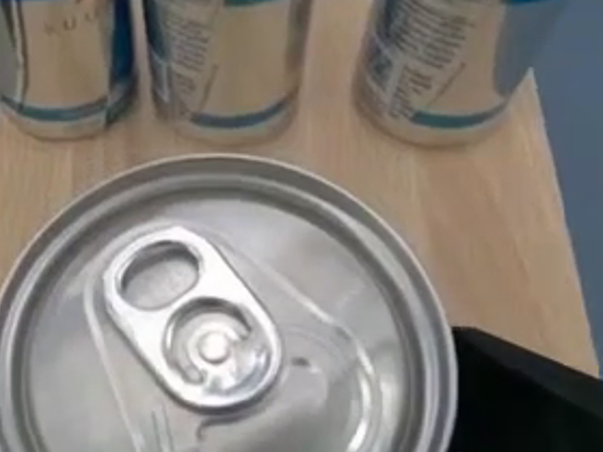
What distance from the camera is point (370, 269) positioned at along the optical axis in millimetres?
102

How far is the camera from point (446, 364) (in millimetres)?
95

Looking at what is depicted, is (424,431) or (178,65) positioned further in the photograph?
(178,65)

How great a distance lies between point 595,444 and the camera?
0.081 metres

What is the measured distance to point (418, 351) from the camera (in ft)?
0.316

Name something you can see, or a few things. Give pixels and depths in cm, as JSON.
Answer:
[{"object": "shelf", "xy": [550, 236], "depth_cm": 26.1}, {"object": "upright green can", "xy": [219, 377], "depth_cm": 8.6}]

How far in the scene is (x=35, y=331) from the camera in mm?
89

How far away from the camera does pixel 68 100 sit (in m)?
0.227

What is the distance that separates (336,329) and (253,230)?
1.8cm

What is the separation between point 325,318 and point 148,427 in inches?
1.09

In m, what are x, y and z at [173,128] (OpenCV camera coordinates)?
(-0.046, -0.035, 0.251)

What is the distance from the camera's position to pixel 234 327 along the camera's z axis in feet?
0.293

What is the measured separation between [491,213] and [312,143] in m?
0.066

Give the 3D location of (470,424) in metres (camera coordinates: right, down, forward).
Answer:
(0.023, 0.028, 0.103)

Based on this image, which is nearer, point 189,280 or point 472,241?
point 189,280

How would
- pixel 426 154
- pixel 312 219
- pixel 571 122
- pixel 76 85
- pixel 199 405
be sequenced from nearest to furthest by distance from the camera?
pixel 199 405
pixel 312 219
pixel 76 85
pixel 426 154
pixel 571 122

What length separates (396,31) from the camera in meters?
0.246

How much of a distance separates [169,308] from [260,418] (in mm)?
18
